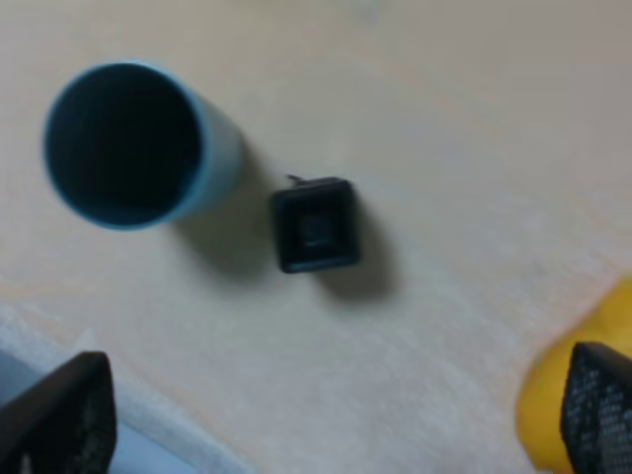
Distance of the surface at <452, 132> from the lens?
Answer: 346 mm
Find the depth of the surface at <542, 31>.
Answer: 338 mm
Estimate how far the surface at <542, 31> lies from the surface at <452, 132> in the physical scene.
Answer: 73 mm
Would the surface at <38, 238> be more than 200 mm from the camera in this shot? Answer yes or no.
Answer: yes
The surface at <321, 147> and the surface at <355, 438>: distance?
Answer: 177 mm
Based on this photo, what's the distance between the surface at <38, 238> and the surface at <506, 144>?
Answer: 279 mm
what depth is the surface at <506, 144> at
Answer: 346 mm
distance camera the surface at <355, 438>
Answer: 368 mm
